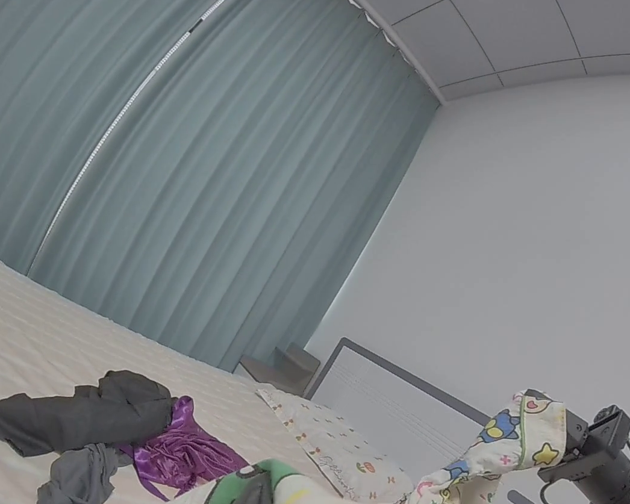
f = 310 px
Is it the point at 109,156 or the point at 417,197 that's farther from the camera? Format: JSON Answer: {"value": "point at 417,197"}
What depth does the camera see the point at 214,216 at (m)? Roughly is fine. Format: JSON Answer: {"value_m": 1.6}
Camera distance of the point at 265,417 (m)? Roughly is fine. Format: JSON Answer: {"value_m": 1.1}
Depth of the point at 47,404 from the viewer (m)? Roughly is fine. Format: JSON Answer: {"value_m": 0.4}
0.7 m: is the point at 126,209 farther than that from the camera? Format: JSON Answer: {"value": true}
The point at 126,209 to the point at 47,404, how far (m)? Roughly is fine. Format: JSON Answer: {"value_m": 1.2}
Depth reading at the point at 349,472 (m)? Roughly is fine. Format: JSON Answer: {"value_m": 0.8}
